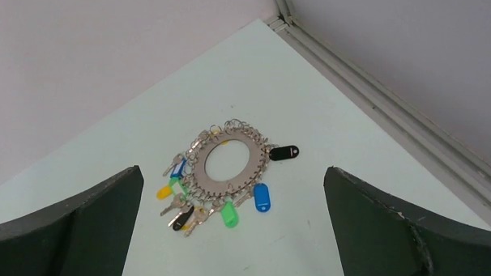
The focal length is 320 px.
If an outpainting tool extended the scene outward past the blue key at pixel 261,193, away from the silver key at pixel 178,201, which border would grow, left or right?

Right.

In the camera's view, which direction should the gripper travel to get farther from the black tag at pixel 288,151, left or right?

Left.

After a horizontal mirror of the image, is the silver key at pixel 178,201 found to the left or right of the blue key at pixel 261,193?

Right.

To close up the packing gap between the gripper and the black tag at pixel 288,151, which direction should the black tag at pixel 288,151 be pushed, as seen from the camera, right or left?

Left.

